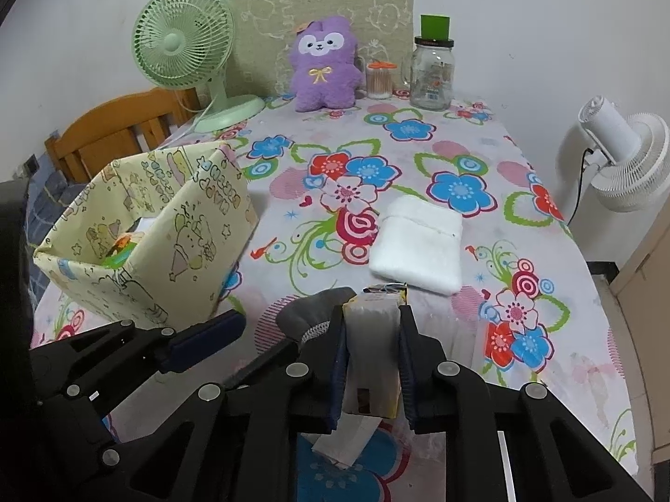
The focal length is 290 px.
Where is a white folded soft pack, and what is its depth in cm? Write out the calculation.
Pixel: (419, 249)
Edge pixels: (378, 231), (460, 254)
Span in the image = √((460 − 378)² + (254 − 231)²) = 85 px
Physical span ≈ 7.0 cm
Depth = focal length × physical span ÷ span in the image = 290 × 7.0 ÷ 85 = 23.9 cm
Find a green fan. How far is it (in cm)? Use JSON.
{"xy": [186, 40], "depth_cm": 31.9}
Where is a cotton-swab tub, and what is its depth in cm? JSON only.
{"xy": [379, 82], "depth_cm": 52.2}
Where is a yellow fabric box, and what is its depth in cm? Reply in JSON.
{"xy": [186, 240], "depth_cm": 17.2}
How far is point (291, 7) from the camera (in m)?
0.461
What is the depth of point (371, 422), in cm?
14.8
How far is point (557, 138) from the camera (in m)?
0.638
